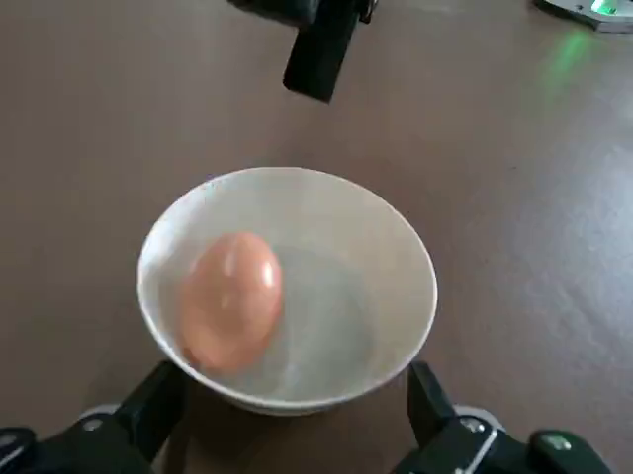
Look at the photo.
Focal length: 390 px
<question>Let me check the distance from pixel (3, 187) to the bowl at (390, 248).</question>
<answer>0.222 m</answer>
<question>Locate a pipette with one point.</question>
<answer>Not in the image</answer>
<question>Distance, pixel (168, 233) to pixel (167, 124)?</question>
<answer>0.154 m</answer>
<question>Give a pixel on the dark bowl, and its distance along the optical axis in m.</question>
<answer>No dark bowl in this image</answer>
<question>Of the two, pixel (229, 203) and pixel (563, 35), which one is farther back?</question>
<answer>Pixel (563, 35)</answer>
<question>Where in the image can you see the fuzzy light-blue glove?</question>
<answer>Not in frame</answer>
